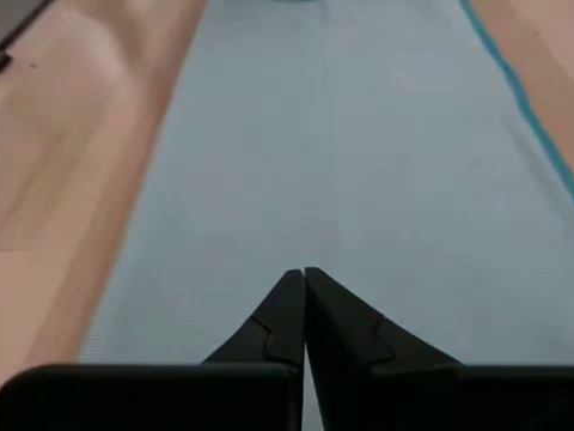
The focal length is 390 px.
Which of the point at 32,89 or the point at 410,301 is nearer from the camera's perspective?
the point at 410,301

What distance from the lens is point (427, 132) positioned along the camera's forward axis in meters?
0.21

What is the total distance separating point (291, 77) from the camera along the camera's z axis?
0.833 ft

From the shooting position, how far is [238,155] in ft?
0.69

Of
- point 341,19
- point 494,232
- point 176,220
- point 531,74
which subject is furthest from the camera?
point 341,19

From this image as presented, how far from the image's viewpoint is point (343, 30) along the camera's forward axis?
0.943ft

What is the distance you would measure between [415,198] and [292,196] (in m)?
0.06

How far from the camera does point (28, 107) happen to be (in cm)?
26.7

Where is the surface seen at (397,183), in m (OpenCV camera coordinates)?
(0.052, -0.015, 0.186)

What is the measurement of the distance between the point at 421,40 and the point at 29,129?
27.2 cm

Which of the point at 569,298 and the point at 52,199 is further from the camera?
the point at 52,199

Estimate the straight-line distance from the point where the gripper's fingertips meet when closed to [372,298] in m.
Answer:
0.05

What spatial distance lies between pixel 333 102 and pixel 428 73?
0.06 m

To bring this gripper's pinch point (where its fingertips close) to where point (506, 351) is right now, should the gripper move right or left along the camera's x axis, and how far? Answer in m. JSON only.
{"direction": "right", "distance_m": 0.070}

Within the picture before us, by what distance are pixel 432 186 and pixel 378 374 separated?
5.64 inches

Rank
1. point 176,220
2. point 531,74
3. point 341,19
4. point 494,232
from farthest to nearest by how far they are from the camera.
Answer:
point 341,19 > point 531,74 > point 176,220 > point 494,232

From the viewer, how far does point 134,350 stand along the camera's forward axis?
0.14m

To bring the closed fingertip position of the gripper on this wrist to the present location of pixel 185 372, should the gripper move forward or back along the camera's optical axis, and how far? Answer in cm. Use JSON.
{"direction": "back", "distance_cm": 7.5}

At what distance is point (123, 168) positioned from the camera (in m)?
0.21

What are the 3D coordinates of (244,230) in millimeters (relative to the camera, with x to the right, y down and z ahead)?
(-20, 7, 177)

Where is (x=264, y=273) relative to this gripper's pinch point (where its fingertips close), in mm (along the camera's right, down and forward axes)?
(-13, 5, 52)

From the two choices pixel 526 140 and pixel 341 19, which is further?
pixel 341 19

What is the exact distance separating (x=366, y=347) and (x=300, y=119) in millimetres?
179

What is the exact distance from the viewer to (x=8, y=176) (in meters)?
0.22

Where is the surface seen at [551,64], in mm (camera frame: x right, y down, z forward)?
(154, -88, 234)

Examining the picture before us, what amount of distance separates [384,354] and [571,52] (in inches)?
10.39

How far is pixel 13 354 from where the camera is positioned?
0.483 feet
